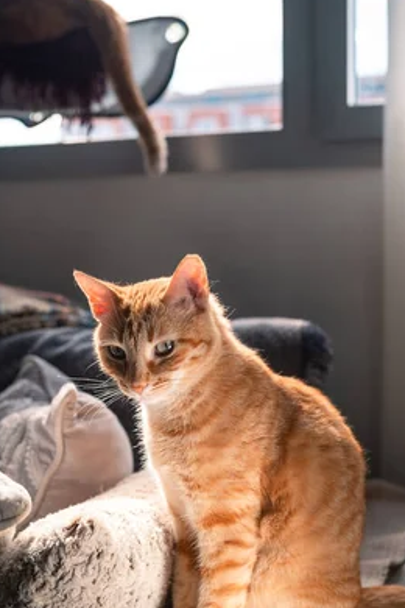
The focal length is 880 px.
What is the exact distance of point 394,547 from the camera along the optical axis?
1322 mm

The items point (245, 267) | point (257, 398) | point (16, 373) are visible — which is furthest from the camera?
point (245, 267)

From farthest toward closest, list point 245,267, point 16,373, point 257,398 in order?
point 245,267 → point 16,373 → point 257,398

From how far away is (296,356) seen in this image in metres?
1.54

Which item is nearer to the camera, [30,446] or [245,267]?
[30,446]

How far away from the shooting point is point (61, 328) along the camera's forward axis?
1736 mm

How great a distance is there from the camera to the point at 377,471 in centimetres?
177

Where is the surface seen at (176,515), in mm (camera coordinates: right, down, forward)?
(-33, 268, 1108)

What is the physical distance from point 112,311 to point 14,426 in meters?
0.35

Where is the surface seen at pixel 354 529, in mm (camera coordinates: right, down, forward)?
(192, 284, 1096)

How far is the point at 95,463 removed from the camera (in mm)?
1243

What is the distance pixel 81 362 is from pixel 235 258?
0.49 meters

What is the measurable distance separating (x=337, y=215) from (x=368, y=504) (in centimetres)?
62

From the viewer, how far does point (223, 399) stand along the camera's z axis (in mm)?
1071

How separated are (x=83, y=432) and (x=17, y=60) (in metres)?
1.15

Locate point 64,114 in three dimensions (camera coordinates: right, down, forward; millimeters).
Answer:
(-319, -437, 2088)

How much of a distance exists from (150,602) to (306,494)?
227mm

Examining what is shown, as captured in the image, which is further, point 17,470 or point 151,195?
point 151,195

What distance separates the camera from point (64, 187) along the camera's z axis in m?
2.10

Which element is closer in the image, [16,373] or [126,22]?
[16,373]

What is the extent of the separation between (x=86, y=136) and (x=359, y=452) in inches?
47.5

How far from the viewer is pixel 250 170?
6.29 feet

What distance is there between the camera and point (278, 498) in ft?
3.49
